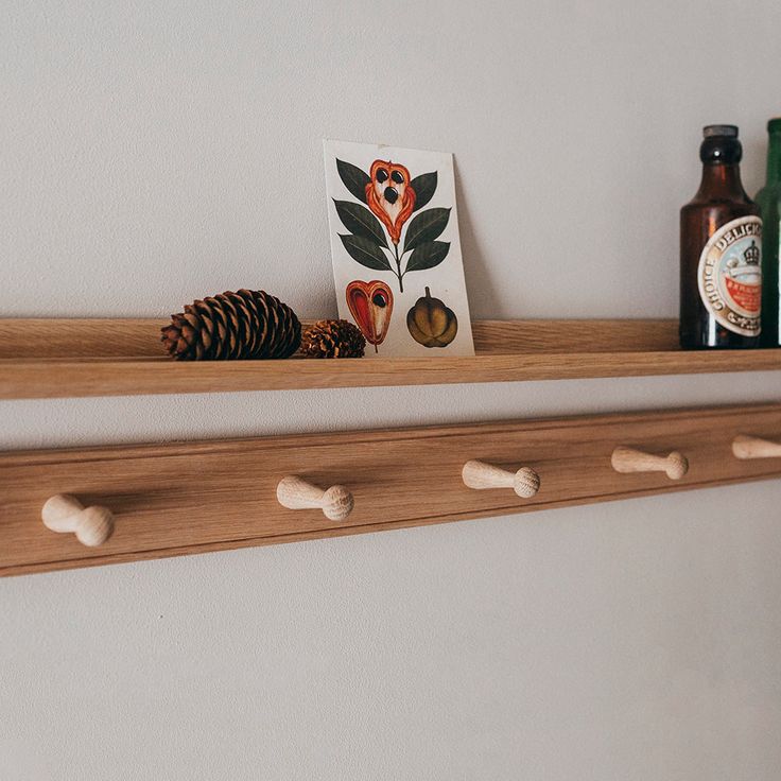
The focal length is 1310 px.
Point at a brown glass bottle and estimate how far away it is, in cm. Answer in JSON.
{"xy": [719, 250], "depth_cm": 101.8}
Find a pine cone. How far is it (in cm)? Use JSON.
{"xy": [233, 328], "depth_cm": 81.8}
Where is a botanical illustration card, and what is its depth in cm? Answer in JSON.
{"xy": [398, 249], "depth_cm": 97.1}
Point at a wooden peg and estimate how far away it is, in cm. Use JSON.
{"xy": [500, 478], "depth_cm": 94.3}
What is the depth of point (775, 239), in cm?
110.6
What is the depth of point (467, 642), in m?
1.013
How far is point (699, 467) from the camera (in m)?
1.112
